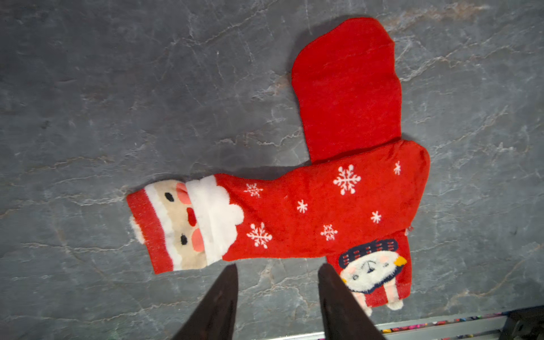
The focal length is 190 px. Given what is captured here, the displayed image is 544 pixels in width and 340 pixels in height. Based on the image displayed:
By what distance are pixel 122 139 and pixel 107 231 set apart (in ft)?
0.242

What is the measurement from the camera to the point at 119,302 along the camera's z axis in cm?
17.4

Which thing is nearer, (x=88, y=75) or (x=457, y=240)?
(x=88, y=75)

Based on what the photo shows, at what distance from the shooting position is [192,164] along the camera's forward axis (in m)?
0.150

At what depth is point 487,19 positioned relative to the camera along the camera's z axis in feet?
0.487

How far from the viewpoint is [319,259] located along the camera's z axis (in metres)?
0.188

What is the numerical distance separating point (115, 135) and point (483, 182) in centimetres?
32.9

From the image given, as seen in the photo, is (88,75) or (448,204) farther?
(448,204)

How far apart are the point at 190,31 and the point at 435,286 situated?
1.094 feet

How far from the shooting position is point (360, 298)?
195 millimetres

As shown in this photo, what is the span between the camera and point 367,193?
16.0 cm

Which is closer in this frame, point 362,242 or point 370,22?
point 370,22

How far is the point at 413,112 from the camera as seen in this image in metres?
0.161

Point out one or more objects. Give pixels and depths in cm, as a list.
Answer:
- bench [118,88]: 13.0 cm

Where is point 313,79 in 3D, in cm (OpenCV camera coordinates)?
(2.9, -6.0, 13.9)

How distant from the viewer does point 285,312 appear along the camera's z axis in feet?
0.661

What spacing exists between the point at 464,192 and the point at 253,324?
249 mm

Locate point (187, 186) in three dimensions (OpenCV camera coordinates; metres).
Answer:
(-0.066, 0.014, 0.146)
